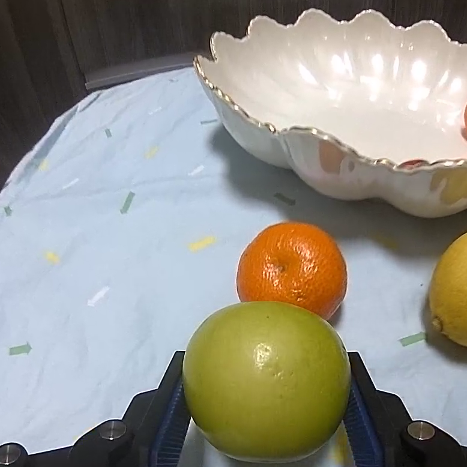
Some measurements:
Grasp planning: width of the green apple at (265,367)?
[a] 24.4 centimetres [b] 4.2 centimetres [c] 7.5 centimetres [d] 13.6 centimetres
b
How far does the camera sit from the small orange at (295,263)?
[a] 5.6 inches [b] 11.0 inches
a
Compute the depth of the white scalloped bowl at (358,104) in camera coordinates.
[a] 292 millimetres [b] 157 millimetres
a
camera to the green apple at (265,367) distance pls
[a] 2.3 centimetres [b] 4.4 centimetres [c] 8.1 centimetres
c
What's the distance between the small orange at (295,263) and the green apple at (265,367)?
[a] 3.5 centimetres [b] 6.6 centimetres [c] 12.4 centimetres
b
